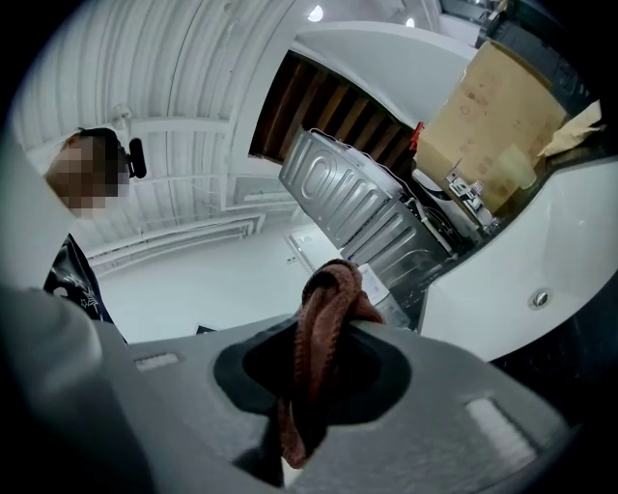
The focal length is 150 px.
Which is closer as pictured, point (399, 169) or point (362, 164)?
point (362, 164)

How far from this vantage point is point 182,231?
1647mm

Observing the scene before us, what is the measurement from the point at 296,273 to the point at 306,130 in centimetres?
209.0

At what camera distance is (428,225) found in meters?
0.59

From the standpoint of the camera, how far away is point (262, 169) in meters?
1.79

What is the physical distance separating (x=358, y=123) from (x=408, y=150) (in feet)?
3.12

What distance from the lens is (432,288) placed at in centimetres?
28.7

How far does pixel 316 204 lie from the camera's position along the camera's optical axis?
3.301 ft

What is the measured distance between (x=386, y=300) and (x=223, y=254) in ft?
7.73

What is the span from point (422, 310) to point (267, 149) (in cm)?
207.5

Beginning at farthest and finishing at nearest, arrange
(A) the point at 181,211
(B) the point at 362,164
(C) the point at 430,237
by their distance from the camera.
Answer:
(A) the point at 181,211
(B) the point at 362,164
(C) the point at 430,237

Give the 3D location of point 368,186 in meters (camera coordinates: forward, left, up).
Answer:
(0.735, -0.303, 0.309)

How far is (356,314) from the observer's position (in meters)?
0.09

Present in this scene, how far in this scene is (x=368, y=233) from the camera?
80.1 centimetres

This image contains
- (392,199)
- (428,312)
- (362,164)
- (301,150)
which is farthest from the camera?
(301,150)

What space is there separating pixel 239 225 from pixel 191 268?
998mm

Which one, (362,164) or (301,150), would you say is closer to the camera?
(362,164)

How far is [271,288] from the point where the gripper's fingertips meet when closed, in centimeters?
221.4

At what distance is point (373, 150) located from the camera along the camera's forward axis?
181.1 cm

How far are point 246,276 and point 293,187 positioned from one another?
1.59 metres

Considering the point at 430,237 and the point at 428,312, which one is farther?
the point at 430,237

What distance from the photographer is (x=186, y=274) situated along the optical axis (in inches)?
65.80

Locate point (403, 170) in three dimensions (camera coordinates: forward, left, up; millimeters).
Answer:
(2017, -1478, 1199)

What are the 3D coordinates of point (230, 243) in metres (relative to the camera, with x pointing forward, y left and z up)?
(2.272, 1.386, -0.001)

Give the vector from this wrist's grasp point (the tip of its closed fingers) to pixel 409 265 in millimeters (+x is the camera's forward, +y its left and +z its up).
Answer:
(574, -518, -64)

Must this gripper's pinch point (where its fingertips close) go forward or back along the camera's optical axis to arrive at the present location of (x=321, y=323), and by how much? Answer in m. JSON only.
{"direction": "back", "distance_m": 0.031}

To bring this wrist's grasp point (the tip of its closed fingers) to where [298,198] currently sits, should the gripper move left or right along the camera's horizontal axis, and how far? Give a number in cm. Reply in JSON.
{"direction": "left", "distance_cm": 10.0}
